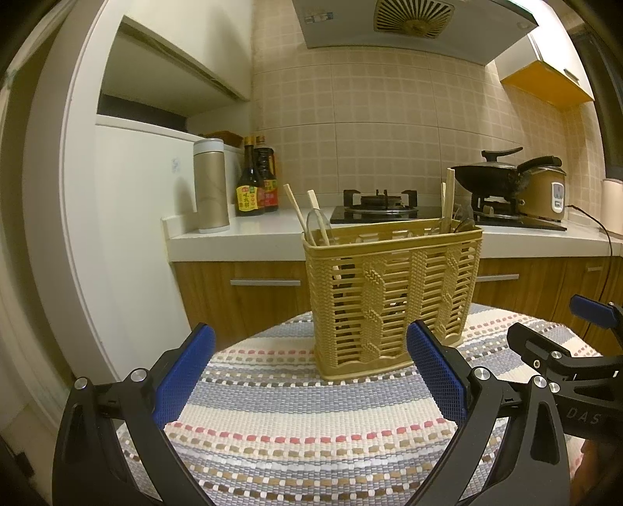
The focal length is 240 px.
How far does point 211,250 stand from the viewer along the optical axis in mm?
444

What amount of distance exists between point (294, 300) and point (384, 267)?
0.946 feet

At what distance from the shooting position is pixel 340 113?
856 mm

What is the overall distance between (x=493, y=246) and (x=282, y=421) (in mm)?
453

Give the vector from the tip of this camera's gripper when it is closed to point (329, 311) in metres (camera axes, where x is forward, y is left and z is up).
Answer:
(0.073, -0.016, -0.011)

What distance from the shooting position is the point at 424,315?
0.216 meters

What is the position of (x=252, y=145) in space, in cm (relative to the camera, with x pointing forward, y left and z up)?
(72.8, 19.9, 37.9)

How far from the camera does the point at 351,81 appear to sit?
31.71 inches

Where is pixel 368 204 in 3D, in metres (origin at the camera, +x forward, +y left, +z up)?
(0.665, -0.163, 0.153)

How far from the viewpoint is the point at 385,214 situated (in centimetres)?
58.2

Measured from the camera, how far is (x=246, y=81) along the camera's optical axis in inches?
31.62

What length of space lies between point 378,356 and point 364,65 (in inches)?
43.05

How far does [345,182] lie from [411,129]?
0.374m

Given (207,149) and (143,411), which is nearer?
(143,411)

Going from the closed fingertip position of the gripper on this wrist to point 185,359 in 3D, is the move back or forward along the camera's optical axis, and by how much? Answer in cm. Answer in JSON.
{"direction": "back", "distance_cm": 5.3}

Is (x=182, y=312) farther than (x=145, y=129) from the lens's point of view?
Yes

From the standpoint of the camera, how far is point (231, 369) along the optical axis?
9.94 inches

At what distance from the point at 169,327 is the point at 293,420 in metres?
0.404

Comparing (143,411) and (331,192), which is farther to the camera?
(331,192)

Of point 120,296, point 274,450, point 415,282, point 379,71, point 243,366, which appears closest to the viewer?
point 274,450

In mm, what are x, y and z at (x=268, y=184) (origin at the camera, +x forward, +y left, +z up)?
(818, 154, 264)

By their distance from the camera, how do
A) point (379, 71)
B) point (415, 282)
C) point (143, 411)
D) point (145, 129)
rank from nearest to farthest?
point (143, 411)
point (415, 282)
point (145, 129)
point (379, 71)

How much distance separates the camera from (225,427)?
0.171 meters

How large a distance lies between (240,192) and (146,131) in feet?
1.327

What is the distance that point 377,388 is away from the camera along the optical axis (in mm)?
210

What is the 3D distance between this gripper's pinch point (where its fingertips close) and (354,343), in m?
0.108

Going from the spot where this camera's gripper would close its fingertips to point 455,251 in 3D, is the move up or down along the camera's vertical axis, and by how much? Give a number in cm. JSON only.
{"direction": "up", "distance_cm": 4.1}
